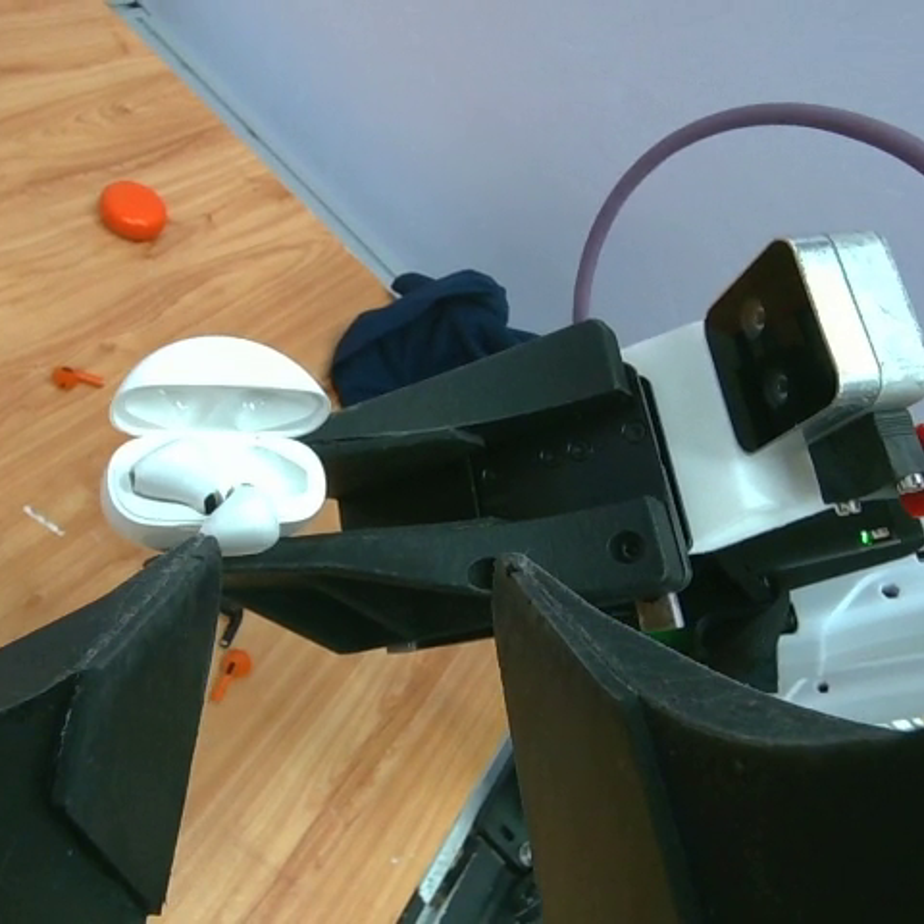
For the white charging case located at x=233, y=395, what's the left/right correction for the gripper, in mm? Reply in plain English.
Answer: To be in line with the white charging case located at x=233, y=395, the fingertips should slide 25 millimetres left.
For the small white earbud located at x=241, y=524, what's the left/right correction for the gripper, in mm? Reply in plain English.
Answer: To be in line with the small white earbud located at x=241, y=524, the fingertips should slide 23 millimetres left.
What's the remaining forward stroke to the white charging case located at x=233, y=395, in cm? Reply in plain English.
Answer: The along-axis distance from the fingertips to the white charging case located at x=233, y=395 works out to 3.1 centimetres.
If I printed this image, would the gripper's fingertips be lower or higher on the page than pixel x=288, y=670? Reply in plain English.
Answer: The gripper's fingertips are higher in the image.
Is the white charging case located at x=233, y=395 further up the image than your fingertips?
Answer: Yes.
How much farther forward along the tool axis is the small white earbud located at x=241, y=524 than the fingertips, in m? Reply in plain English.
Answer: To be level with the small white earbud located at x=241, y=524, the gripper must still advance 0.010 metres.
